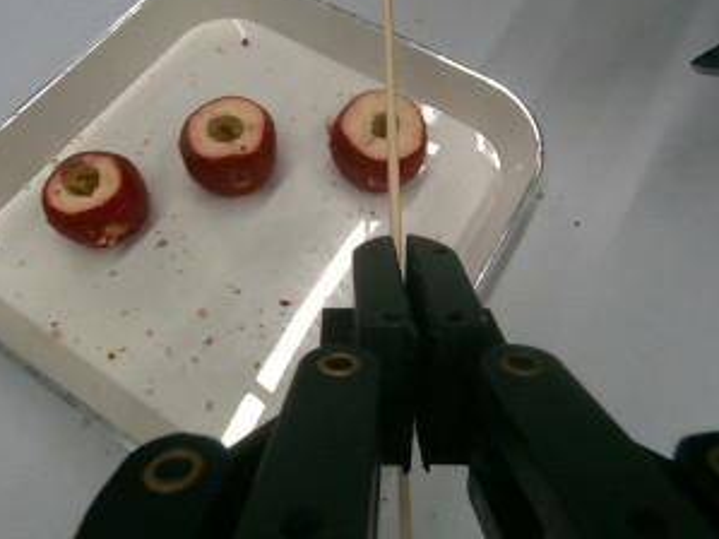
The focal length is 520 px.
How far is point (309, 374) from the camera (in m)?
0.067
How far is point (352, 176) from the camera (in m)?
0.165
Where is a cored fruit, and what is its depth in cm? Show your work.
Position in the image: (92, 191)
Opposite edges: (94, 152), (94, 246)
Apparent span = 246 - 152 = 94 px
Real span ~ 2.8 cm
Distance = focal length * real span / apparent span = 520 * 2.8 / 94 = 15.5 cm
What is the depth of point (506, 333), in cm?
15.6
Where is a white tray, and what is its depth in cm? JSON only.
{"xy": [159, 326], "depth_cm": 15.2}
